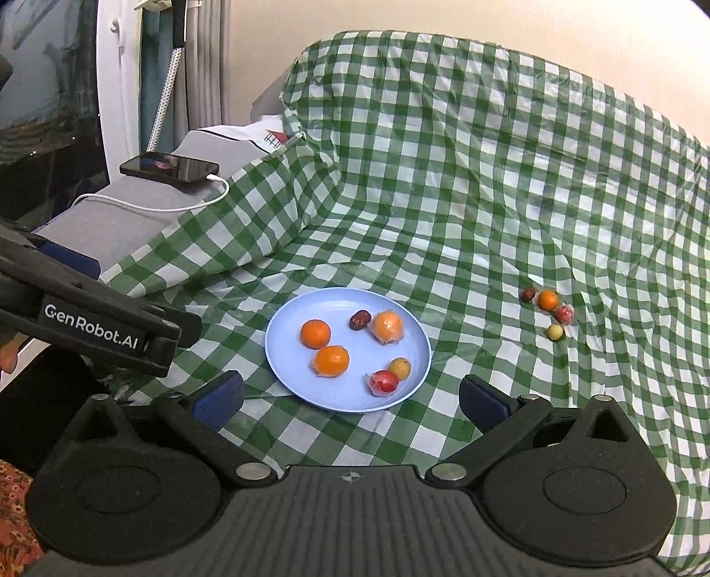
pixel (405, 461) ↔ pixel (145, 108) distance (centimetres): 109.3
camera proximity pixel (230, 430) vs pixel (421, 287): pixel (230, 430)
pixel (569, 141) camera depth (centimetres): 54.4
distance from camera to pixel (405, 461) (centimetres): 29.8
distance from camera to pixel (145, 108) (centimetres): 74.0
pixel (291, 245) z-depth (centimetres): 58.0
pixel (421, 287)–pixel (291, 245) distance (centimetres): 23.8
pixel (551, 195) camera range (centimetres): 59.9
